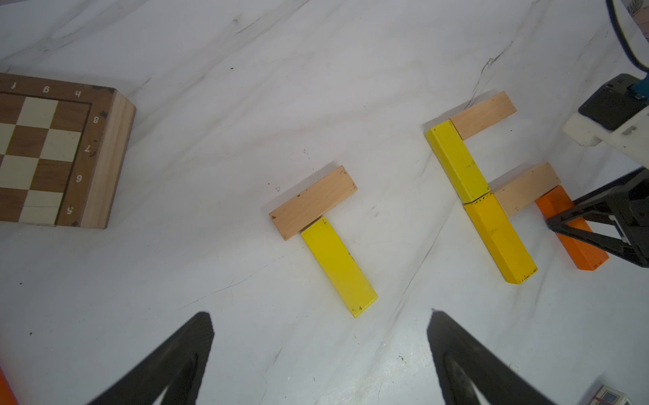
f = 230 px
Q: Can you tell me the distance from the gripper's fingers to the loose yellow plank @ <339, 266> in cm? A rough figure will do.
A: 12
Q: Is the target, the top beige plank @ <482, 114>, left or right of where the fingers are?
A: right
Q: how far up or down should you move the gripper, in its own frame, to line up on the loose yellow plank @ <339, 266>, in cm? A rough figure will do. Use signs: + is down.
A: 7
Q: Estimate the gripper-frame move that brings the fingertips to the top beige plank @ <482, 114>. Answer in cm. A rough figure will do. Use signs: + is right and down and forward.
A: [19, -5, 22]
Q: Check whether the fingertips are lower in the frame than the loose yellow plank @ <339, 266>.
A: yes
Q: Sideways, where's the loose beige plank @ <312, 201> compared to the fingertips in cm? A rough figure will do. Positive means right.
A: -1
